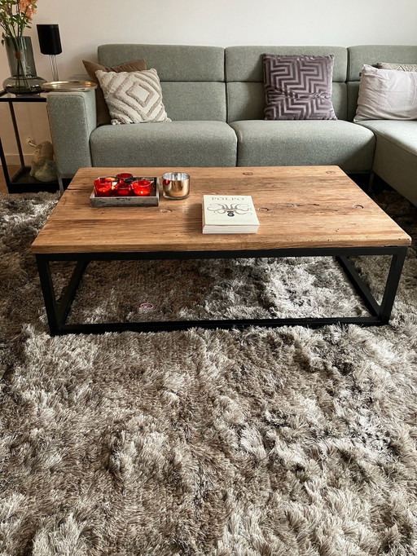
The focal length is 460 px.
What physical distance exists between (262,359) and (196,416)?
334 millimetres

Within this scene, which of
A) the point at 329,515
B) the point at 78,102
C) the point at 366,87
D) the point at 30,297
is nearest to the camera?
the point at 329,515

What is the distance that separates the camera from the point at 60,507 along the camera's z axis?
1081mm

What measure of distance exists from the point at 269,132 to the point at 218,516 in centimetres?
218

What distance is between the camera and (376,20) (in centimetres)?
326

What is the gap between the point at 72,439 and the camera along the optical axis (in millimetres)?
1247

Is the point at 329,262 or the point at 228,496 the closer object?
the point at 228,496

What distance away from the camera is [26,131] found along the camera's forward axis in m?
3.38

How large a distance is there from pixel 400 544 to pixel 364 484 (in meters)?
0.15

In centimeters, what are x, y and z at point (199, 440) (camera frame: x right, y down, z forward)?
(-3, 45, 126)

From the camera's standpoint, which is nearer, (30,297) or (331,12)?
(30,297)

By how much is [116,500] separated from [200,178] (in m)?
1.35

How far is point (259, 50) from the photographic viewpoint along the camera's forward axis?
308 cm

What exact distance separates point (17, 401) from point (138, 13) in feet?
9.05

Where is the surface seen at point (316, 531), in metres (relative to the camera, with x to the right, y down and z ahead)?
(0.25, 0.58, 1.05)

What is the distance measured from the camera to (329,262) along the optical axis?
218 centimetres

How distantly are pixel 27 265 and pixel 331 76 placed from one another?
7.56 feet

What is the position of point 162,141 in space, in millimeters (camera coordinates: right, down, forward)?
(-263, -781, 2611)

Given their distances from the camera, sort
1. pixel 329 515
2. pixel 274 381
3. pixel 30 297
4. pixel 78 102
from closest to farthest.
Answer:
pixel 329 515, pixel 274 381, pixel 30 297, pixel 78 102

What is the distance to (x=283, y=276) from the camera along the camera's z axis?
2037 millimetres

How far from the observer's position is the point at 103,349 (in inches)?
62.1

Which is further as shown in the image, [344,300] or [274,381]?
[344,300]

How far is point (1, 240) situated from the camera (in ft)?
7.48
